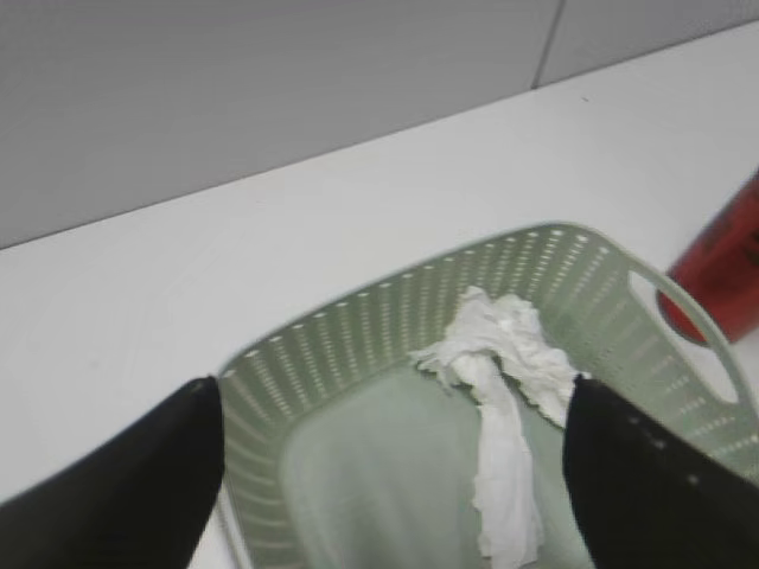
Prompt: In the photo, does the basket at <351, 453> appear to the left of the hand? Yes or no?
Response: yes

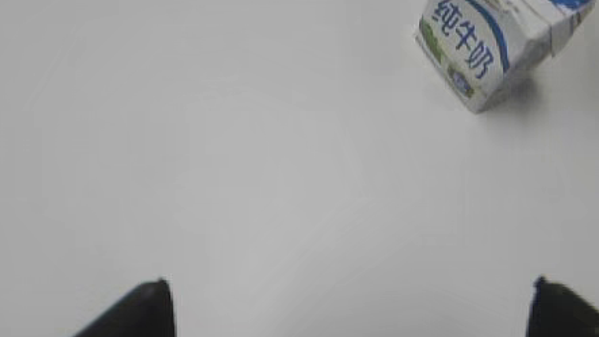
Prompt: In the photo, does the milk carton at <505, 7> appear to the left of the hand? Yes or no?
Response: no

